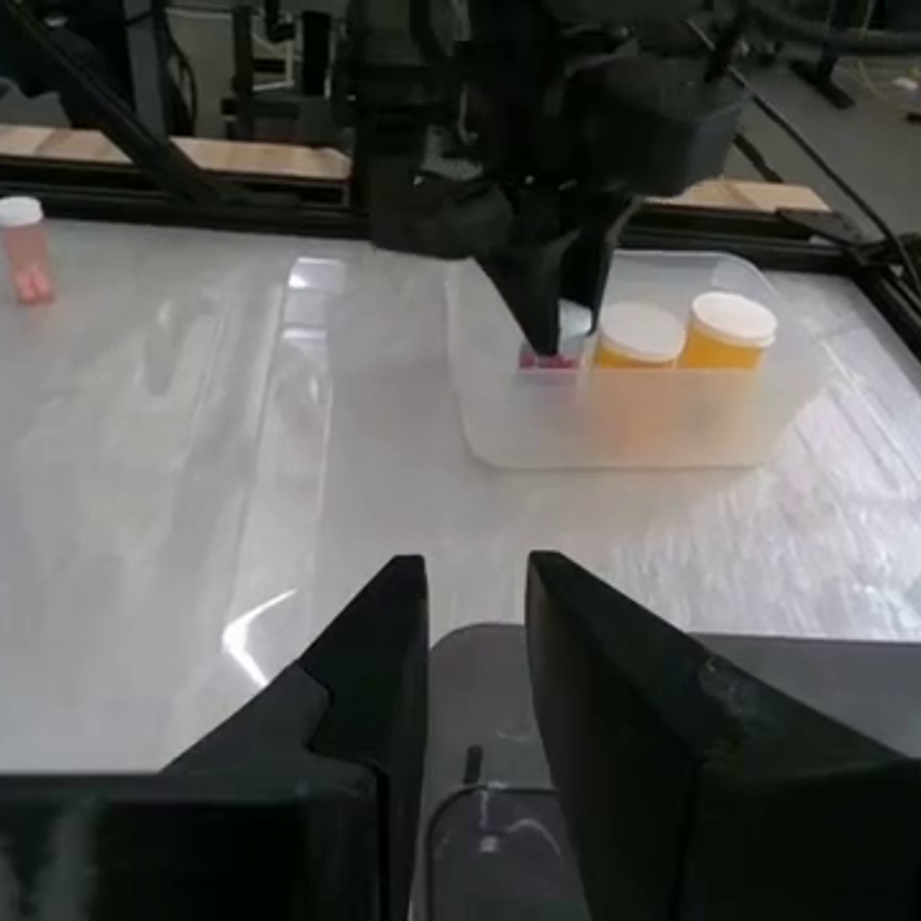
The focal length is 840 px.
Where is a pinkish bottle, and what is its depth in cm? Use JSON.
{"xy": [16, 213], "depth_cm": 48.3}
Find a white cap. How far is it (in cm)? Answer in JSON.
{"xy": [732, 318], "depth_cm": 43.0}
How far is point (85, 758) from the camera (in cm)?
29.1
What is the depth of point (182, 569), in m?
0.361
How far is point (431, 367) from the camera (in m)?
0.492
